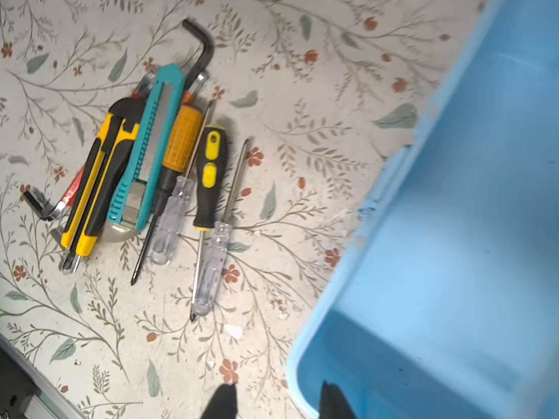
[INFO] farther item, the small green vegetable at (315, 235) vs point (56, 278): Not in this picture.
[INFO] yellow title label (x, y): Not found.
